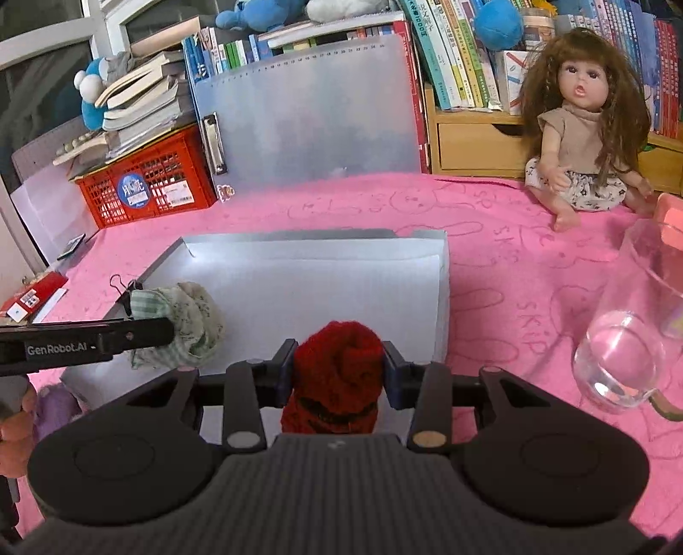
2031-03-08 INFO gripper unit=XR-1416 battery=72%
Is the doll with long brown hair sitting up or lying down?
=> It is sitting up.
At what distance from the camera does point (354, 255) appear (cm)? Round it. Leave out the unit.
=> 29
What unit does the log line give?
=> XR-1416
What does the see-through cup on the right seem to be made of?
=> Clear glass or plastic
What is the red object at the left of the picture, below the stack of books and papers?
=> A plastic basket
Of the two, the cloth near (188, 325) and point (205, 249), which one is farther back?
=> point (205, 249)
